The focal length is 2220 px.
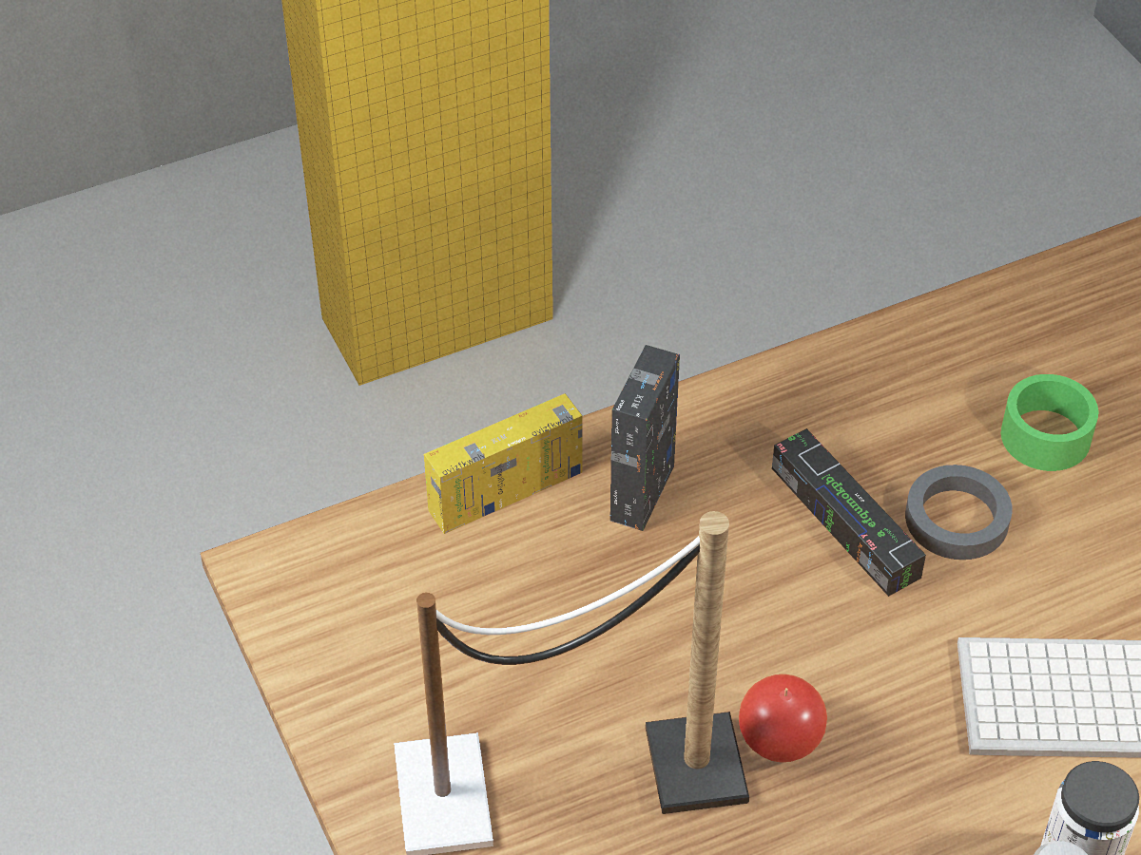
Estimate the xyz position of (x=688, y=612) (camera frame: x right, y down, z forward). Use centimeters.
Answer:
(11.9, 18.6, 223.4)

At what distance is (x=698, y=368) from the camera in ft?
12.23

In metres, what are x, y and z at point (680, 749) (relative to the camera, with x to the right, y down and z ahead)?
(0.104, 0.306, 2.111)

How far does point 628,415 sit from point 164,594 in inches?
57.02

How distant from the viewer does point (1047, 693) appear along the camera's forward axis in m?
2.15

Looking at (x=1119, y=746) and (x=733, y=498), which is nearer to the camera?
(x=1119, y=746)

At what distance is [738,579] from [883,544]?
5.94 inches

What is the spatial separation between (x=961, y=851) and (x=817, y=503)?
1.345 ft

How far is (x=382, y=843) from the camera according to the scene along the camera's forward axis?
2.06 m

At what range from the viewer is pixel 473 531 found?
2302 millimetres

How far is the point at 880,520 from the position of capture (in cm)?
225.9

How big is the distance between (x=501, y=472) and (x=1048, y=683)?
58.4 cm

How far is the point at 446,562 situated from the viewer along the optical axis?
227.6 cm

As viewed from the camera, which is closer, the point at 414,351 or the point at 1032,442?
the point at 1032,442

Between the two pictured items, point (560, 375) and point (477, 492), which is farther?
point (560, 375)

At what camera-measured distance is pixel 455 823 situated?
2.06m

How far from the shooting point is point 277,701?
2166 millimetres
